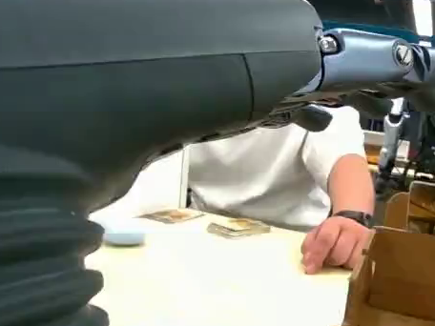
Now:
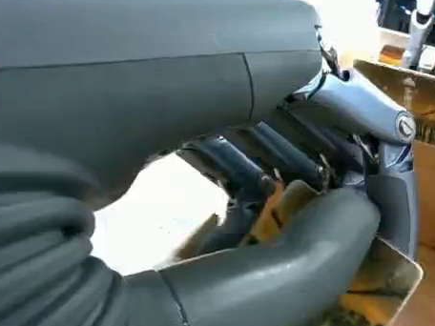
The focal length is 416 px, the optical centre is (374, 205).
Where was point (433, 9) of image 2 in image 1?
[403, 109]
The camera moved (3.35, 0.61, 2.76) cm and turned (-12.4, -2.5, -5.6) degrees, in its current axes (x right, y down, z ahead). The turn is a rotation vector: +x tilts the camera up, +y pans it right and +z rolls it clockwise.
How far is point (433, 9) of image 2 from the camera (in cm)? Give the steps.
In image 1: (403, 109)
Lens distortion: small
Corrected for the turn = (403, 109) rotated by (12.4, 2.5, 5.6) degrees = (439, 12)
Shift in x = 439 − 433 = 6 px, too small to triangulate
Depth ≈ 198.8 cm
